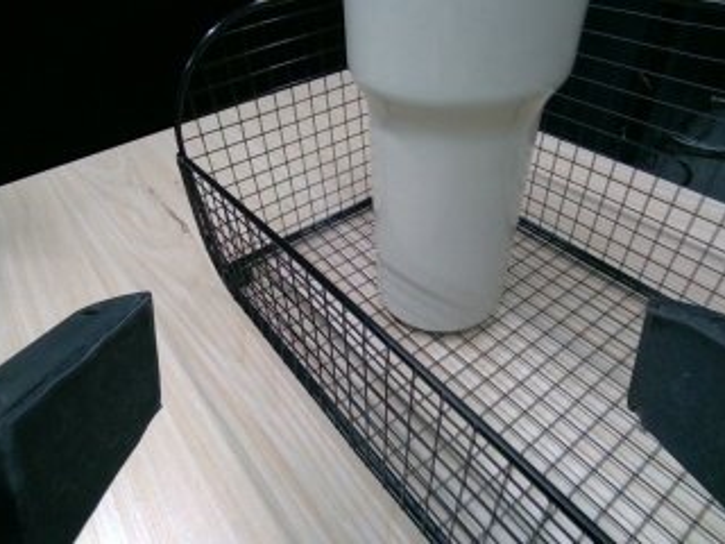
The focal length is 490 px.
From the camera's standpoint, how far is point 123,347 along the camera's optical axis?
0.227 feet

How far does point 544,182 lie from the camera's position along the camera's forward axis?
0.411 meters

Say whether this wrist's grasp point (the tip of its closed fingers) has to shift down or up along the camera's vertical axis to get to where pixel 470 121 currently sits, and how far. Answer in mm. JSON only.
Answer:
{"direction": "up", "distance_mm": 65}

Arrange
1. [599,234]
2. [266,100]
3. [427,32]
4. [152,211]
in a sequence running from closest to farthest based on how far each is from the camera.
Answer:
[427,32] < [599,234] < [152,211] < [266,100]

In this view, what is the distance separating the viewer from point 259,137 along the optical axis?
0.515m

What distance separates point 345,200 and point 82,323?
357 millimetres

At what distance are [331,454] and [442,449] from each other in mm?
56

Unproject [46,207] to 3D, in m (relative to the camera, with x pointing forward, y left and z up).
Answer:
(0.435, 0.288, 0.059)

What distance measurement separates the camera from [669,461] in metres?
0.236

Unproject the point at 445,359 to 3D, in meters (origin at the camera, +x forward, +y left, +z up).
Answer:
(0.286, -0.047, -0.050)

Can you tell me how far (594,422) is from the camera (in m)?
0.254

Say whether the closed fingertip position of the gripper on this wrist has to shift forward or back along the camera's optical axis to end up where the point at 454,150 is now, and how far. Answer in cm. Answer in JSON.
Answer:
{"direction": "forward", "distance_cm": 9.2}

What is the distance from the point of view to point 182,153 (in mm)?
282

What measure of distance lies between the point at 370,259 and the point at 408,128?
0.158 m

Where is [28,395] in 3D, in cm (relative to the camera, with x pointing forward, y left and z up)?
(5.2, 3.6, -1.3)

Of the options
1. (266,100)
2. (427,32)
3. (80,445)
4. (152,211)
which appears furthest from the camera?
(266,100)

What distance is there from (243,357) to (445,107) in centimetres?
19.0

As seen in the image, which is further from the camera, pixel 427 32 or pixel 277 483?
pixel 277 483

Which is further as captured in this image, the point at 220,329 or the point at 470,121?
the point at 220,329

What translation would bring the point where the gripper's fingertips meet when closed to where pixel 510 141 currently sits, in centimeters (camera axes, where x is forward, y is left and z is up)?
(9.6, -5.8, 6.1)

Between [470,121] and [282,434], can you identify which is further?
[282,434]

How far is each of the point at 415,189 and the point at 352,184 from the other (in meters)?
0.218

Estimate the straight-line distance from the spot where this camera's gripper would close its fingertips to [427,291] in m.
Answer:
0.159

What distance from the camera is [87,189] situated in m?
0.454

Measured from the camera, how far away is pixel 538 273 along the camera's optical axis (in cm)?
33.7

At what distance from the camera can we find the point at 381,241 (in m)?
0.266

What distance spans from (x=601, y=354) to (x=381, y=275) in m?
0.132
